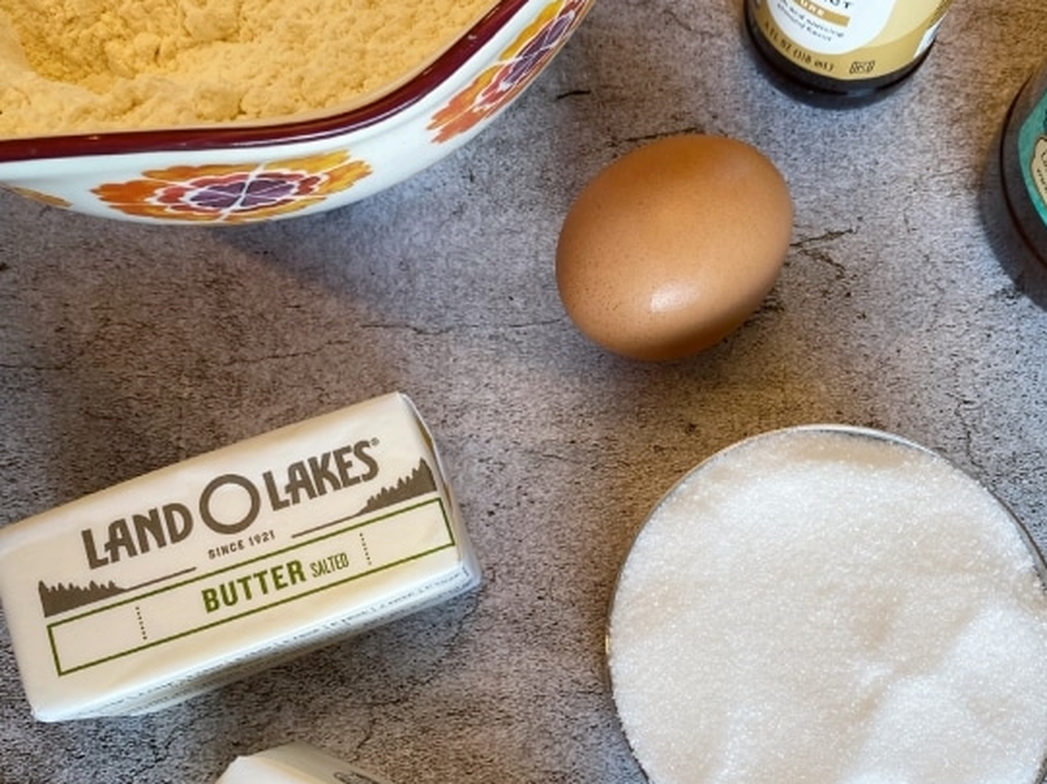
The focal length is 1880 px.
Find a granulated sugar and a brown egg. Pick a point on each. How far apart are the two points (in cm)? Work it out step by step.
Granulated sugar: pixel (838, 657), depth ~ 35.9 cm
Brown egg: pixel (674, 246), depth ~ 35.4 cm
Offset in the image plane ~ 8.4 cm
Depth offset = 35.9 - 35.4 = 0.5 cm
Distance = sqrt(offset in the image plane**2 + depth offset**2) = sqrt(8.4**2 + 0.5**2) = 8.4 cm
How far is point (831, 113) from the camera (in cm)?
40.3
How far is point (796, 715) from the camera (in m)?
0.358
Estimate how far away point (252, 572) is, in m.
0.347
